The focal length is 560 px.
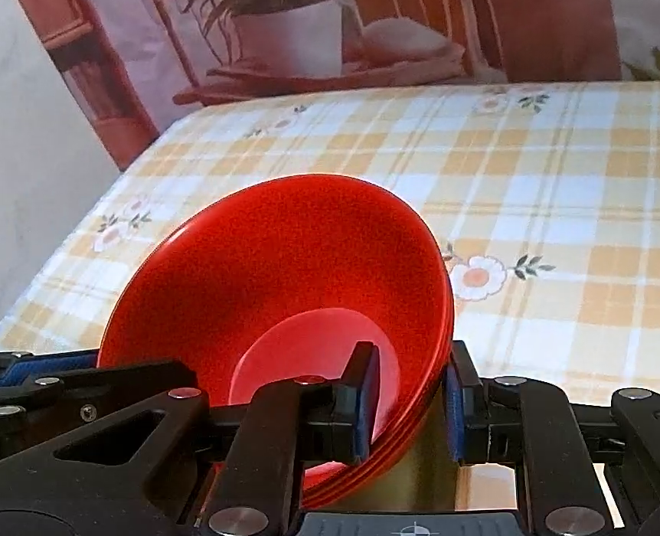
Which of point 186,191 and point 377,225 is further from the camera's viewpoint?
point 186,191

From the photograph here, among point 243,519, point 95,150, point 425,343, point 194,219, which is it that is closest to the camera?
point 243,519

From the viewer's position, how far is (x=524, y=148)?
350 millimetres

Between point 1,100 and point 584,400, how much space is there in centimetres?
110.2

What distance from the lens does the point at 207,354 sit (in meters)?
0.199

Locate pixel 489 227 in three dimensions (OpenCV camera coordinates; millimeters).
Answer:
(90, -22, 313)

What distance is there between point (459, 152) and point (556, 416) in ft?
1.022

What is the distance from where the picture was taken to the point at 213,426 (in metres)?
0.093

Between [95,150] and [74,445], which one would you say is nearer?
[74,445]

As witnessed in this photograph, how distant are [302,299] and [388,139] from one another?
0.793 ft

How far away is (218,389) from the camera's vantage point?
19.7cm

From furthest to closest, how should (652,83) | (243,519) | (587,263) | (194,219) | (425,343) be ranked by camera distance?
(652,83)
(587,263)
(194,219)
(425,343)
(243,519)

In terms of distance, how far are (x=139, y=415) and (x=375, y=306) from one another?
0.113m

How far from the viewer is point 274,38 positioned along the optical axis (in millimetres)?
602

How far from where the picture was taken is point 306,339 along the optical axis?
0.200 metres

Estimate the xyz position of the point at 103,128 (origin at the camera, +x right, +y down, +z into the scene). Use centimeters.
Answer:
(-40.2, -23.4, 92.8)

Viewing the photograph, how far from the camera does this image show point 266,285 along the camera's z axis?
0.205 metres

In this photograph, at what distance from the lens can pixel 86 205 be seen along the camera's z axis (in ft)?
3.699

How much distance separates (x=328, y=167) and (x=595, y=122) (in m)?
0.194

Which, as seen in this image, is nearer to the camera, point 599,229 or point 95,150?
point 599,229

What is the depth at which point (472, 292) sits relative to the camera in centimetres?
28.7

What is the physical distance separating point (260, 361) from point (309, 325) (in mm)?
22

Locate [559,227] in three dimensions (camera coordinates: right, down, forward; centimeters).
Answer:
(12.3, -2.1, 29.2)
